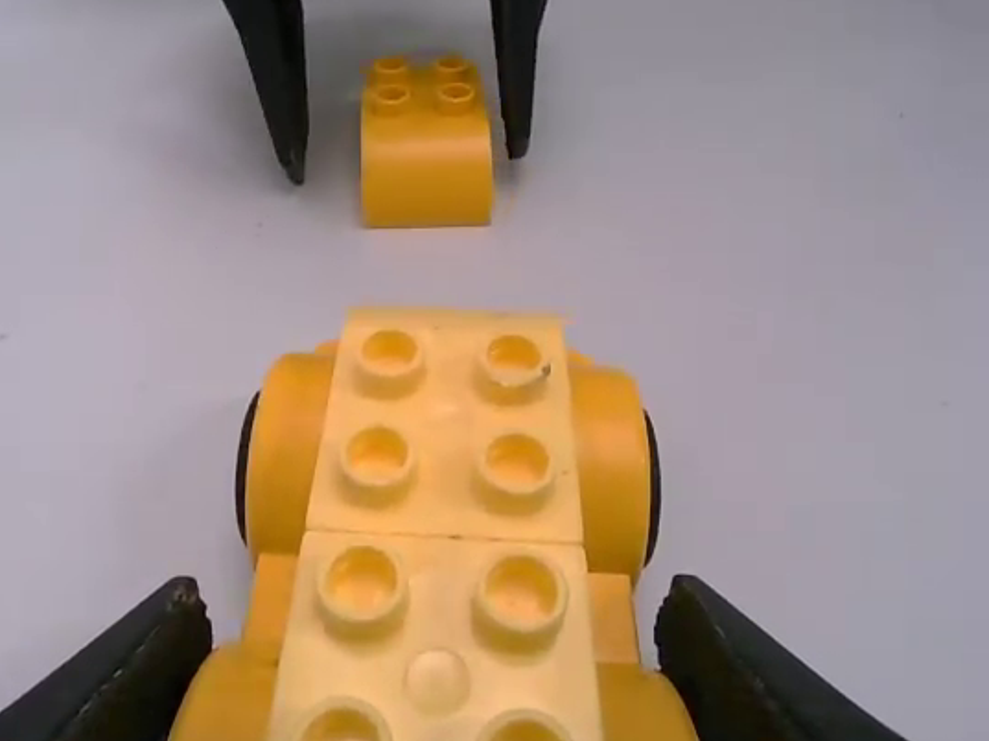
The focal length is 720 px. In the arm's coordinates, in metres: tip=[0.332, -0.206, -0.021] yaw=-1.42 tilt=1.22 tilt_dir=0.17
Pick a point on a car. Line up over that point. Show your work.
Car: pixel (450, 446)
Where the gripper would land: (422, 621)
Offset right in the image ≈ 0.005 m
Offset up in the image ≈ 0.012 m
Image right, in the arm's axes = (cos(yaw), sin(yaw)) = (cos(-1.42), sin(-1.42)) = (0.150, -0.989)
Image up, in the arm's axes = (-sin(yaw), cos(yaw)) = (0.989, 0.150)
Move = offset right × image right + offset up × image up = 0.005 × (0.150, -0.989) + 0.012 × (0.989, 0.150) = (0.013, -0.003) m
Goal = tip + move = (0.332, -0.206) + (0.013, -0.003) = (0.345, -0.209) m
Length of the move = √(0.013² + (-0.003)²) = 0.013 m
Lined up before the move (within 0.02 m)? 0.013 < 0.02, so yes
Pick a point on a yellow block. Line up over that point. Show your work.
Yellow block: pixel (426, 170)
Where the gripper would land: (422, 621)
Offset right in the image ≈ 0.002 m
Offset up in the image ≈ 0.113 m
Image right, in the arm's axes = (cos(yaw), sin(yaw)) = (cos(-1.42), sin(-1.42)) = (0.150, -0.989)
Image up, in the arm's axes = (-sin(yaw), cos(yaw)) = (0.989, 0.150)
Move = offset right × image right + offset up × image up = 0.002 × (0.150, -0.989) + 0.113 × (0.989, 0.150) = (0.112, 0.015) m
Goal = tip + move = (0.332, -0.206) + (0.112, 0.015) = (0.444, -0.191) m
Length of the move = √(0.112² + 0.015²) = 0.113 m
Lined up before the move (within 0.02 m)? 0.113 ≥ 0.02, so no
